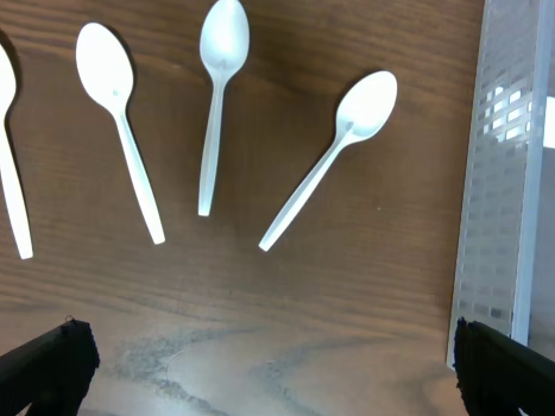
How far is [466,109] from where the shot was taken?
0.33 metres

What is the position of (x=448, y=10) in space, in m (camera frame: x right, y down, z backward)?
(0.149, -0.172, -0.335)

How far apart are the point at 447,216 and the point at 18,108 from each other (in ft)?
1.12

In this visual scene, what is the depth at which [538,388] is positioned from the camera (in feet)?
0.22

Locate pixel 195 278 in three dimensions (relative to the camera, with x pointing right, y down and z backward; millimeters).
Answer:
(-61, 52, -285)

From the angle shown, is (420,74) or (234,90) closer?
(234,90)

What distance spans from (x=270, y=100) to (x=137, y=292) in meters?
0.18

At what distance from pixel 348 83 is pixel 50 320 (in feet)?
0.95

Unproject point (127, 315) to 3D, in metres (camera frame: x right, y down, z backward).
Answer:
(-0.108, 0.078, -0.277)

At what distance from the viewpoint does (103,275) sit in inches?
10.92

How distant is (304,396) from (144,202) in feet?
0.61

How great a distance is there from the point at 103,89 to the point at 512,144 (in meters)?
0.29

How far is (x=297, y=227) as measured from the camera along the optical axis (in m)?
0.30

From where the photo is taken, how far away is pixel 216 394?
27.8cm

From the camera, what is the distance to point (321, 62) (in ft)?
1.03

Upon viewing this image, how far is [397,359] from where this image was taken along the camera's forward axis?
0.972 ft

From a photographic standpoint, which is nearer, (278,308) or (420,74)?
(278,308)

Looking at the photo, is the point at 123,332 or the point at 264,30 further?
the point at 264,30

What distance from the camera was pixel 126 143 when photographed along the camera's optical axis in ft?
0.94

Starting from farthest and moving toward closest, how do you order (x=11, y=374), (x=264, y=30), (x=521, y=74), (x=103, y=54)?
(x=264, y=30) → (x=103, y=54) → (x=521, y=74) → (x=11, y=374)

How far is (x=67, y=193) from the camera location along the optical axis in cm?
28.0

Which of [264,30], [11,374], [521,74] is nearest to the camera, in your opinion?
[11,374]

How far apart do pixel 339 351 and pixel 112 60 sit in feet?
0.91
